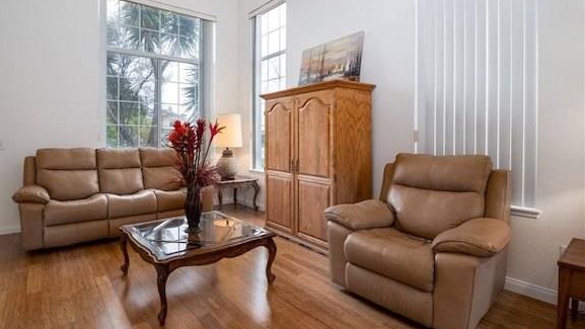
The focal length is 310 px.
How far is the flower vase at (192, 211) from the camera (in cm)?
241.0
